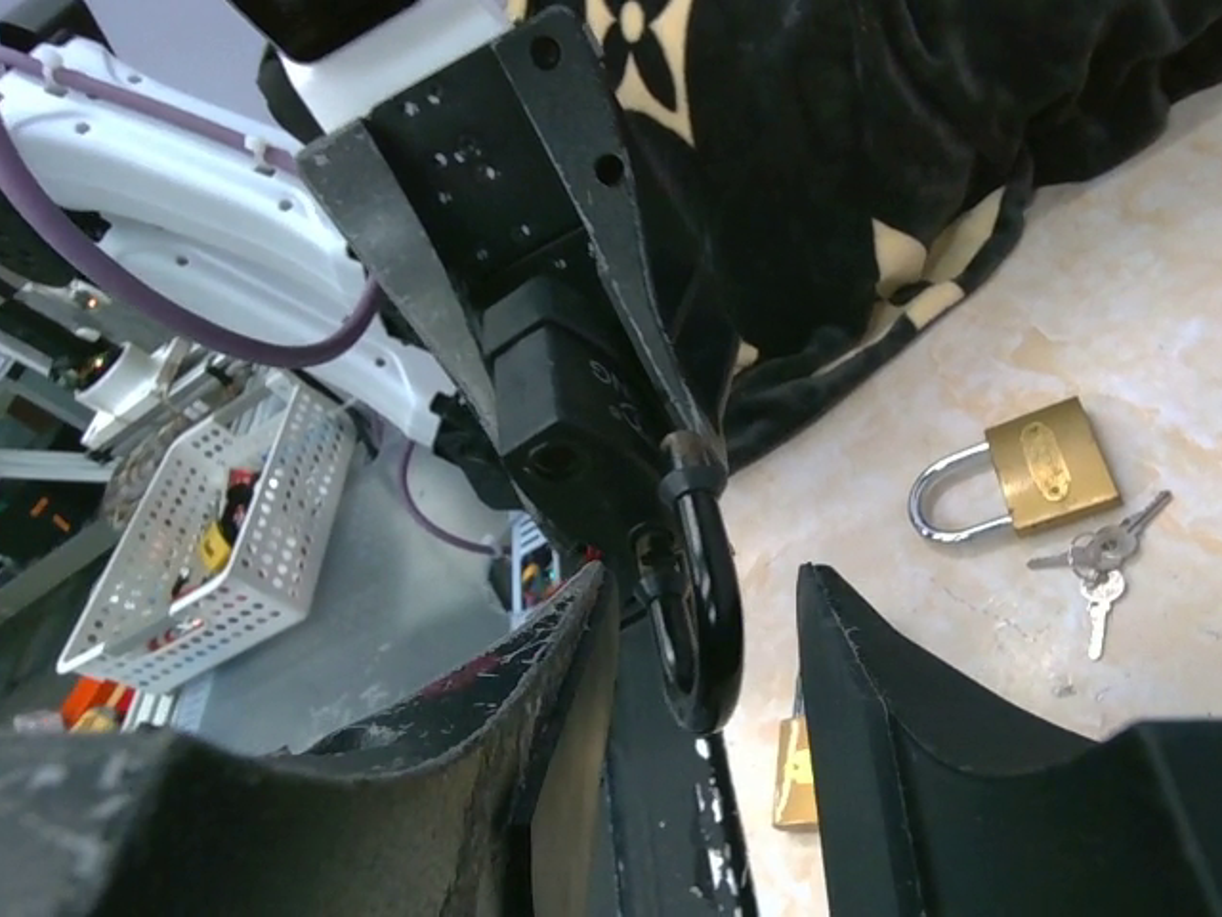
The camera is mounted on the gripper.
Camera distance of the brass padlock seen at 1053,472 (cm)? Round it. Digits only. 40
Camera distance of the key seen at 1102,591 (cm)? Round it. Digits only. 37
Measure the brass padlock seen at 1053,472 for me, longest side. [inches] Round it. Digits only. 4
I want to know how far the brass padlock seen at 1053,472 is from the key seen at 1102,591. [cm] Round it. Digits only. 6
